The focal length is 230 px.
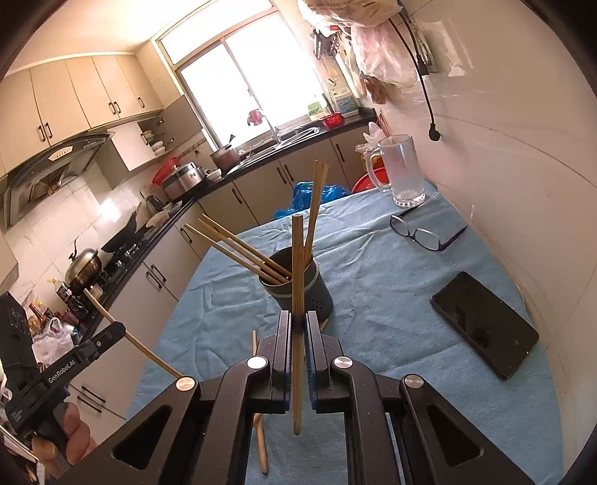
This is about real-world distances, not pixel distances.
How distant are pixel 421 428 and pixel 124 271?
129.2cm

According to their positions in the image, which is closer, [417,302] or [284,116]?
[417,302]

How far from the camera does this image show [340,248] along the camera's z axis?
453 millimetres

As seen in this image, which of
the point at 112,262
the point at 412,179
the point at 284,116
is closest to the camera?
the point at 412,179

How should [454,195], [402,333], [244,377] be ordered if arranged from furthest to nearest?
[454,195] > [402,333] > [244,377]

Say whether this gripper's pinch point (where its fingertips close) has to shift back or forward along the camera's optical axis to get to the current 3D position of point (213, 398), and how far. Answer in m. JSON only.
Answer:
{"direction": "back", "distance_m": 0.067}

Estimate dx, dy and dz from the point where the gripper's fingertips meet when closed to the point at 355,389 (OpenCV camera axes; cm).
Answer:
(1.8, 0.5, -6.6)

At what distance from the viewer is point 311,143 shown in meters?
1.338

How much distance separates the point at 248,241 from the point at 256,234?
36mm

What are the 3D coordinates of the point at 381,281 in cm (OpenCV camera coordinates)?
(13.7, 3.8, 34.5)

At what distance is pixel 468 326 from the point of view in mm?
211

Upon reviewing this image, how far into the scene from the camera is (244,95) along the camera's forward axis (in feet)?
5.409

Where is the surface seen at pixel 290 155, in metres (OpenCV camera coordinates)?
(-0.030, -0.671, 1.400)

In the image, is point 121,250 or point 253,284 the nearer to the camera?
point 253,284

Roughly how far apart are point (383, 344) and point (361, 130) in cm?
137.5

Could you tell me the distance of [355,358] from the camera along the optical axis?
0.266 meters

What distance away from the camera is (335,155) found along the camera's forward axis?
4.474ft

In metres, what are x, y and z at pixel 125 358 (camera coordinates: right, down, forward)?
(-0.796, 0.473, 0.783)

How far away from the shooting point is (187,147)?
6.117 ft

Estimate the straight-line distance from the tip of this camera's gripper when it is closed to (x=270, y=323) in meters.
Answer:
0.263

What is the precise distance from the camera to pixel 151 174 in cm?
181.7

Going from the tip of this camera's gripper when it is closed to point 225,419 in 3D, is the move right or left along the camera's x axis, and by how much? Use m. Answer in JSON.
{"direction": "left", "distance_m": 0.020}

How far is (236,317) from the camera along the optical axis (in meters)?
0.426

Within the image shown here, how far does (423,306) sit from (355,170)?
132.4 centimetres

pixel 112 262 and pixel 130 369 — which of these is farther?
pixel 112 262

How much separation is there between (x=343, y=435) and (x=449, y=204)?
0.469 m

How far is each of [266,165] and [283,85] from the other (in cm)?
87.8
